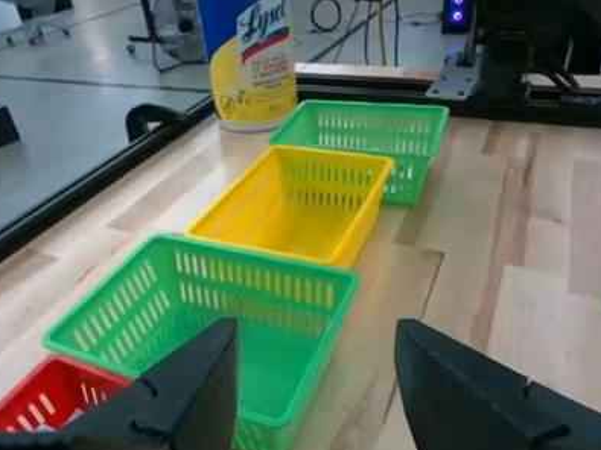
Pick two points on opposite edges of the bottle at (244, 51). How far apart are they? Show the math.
Actual size ≈ 10.0 cm
Opposite edges: (207, 54), (292, 49)
Size in pixels = √((292 − 207)² + (54 − 49)²) = 85 px
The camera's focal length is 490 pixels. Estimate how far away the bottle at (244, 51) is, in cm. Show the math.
Depth = focal length × actual size ÷ size in pixels = 490 × 10.0 ÷ 85 = 57.6 cm
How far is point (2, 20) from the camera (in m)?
5.114
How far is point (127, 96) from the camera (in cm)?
344.9
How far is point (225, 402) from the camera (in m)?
0.091
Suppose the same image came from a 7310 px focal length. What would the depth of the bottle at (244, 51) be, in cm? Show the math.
Depth = focal length × actual size ÷ size in pixels = 7310 × 10.0 ÷ 85 = 860.0 cm
